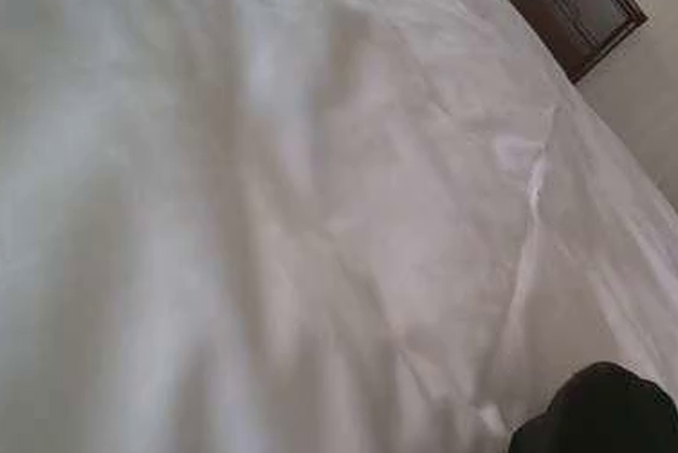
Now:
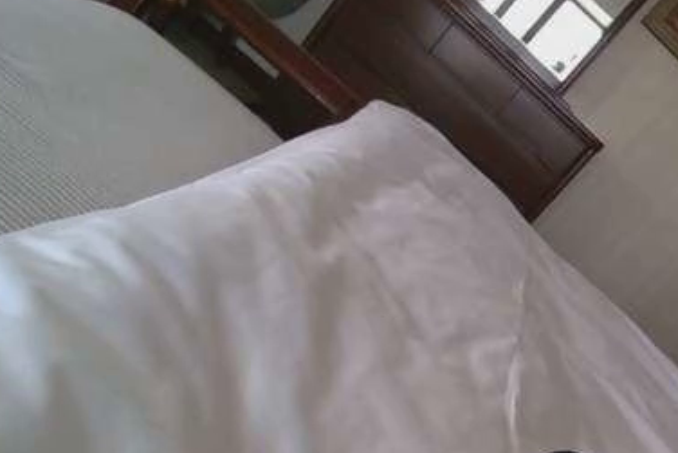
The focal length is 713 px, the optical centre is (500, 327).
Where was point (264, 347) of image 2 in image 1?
[269, 43]
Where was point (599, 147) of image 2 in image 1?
[643, 20]
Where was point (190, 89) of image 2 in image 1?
out of view
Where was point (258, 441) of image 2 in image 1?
[255, 116]
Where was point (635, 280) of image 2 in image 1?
[661, 172]
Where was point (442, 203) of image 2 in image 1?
[475, 16]
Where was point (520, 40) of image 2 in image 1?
out of view
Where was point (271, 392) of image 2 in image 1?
[274, 83]
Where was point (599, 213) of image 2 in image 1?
[633, 96]
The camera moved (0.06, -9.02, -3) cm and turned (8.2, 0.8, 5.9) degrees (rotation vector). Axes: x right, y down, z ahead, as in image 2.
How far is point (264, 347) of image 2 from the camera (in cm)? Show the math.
Same point in image 1: (269, 43)
Lens distortion: small
Corrected for the turn = (269, 43) rotated by (-8.2, -0.8, -5.9) degrees = (246, 179)
Disparity in y = 179 − 347 = -168 px
Pixels from centre = 179 − 327 = -148 px
Depth = (focal length × move down − pixels from centre × move ahead) ÷ disparity = (713 × (-9.02) − (-148) × (-3)) ÷ (-168) = (-6431.26 − 444) ÷ (-168) = -6875.26 ÷ (-168) = 40.9 cm
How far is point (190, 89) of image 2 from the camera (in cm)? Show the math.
Same point in image 1: out of view, so can't triangulate
Depth by eye ≈ 117.3 cm
